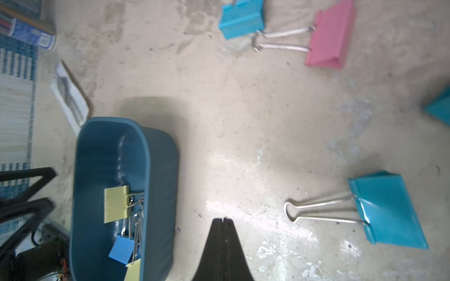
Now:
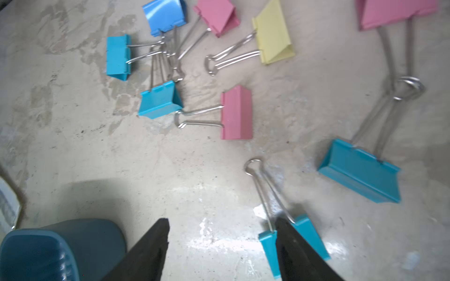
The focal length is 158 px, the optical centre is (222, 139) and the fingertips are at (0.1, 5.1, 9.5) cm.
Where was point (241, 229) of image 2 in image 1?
[304, 161]
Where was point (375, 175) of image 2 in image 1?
out of view
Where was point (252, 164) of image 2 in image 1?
[334, 96]
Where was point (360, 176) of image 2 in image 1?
out of view
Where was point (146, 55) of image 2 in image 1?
out of view
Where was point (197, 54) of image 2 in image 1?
out of view
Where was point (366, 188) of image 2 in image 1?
out of view
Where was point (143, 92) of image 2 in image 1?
[225, 6]
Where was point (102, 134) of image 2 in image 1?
[170, 53]
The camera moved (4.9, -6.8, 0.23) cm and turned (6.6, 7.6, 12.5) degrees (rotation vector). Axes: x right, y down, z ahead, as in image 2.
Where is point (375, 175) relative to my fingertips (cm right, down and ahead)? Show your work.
In image 1: out of view, so can't triangulate
Depth by eye: about 12.8 cm
Right of the camera: about 12.5 cm
Down from the camera: about 2.7 cm
Offset = (right, down, depth) - fingertips = (12.5, 2.7, 12.8) - (0.1, 5.1, 9.5) = (12.4, -2.4, 3.3) cm
Between the fingers? no
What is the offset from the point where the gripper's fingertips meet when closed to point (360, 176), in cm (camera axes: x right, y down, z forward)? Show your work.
In image 1: out of view, so can't triangulate
Depth by eye: about 12.6 cm
Right of the camera: about 11.0 cm
Down from the camera: about 2.8 cm
Offset = (right, down, depth) - fingertips = (11.0, 2.8, 12.6) - (0.1, 5.1, 9.5) = (10.9, -2.3, 3.1) cm
Between the fingers? no
